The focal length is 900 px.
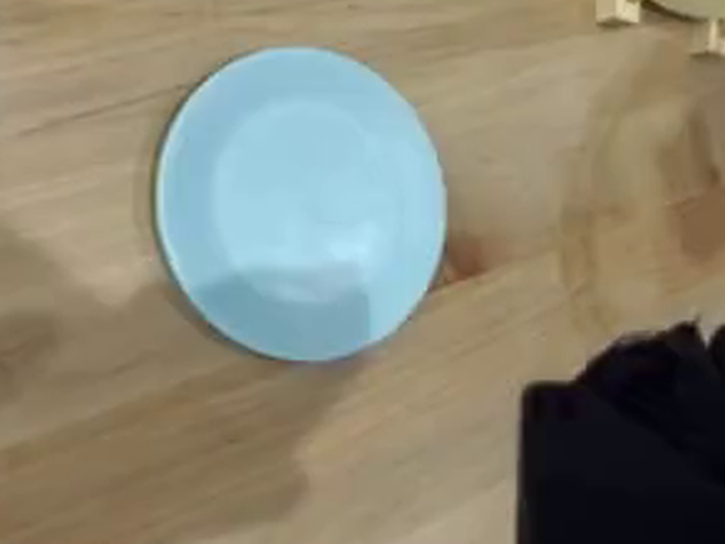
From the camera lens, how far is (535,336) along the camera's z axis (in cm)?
40.3

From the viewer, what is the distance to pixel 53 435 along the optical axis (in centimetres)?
30.6

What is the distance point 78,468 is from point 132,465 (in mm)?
17

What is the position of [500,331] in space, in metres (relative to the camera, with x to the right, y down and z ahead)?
(0.061, 0.026, 0.393)

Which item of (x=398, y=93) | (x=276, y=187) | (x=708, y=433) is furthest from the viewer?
(x=398, y=93)

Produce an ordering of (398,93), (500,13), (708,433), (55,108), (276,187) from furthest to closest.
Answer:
1. (500,13)
2. (398,93)
3. (276,187)
4. (55,108)
5. (708,433)

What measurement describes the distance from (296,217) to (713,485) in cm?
22.5

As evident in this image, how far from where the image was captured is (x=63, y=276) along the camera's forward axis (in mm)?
307

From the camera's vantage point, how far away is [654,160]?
1.447ft

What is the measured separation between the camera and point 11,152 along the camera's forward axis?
0.300 m

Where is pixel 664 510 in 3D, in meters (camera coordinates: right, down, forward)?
(0.047, 0.037, 0.134)

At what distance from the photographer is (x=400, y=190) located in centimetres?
36.1

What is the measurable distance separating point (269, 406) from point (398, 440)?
0.058 meters

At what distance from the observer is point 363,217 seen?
354mm

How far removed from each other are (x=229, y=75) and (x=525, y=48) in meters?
0.143

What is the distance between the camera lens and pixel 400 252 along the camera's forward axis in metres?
0.360

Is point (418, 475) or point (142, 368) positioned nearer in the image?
point (142, 368)

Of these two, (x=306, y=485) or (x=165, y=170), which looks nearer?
(x=165, y=170)

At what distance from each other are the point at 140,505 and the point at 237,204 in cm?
10.7

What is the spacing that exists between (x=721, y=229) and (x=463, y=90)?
18.0 centimetres

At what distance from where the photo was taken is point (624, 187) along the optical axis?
0.430m

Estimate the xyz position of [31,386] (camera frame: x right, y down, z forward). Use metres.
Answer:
(-0.102, 0.036, 0.302)
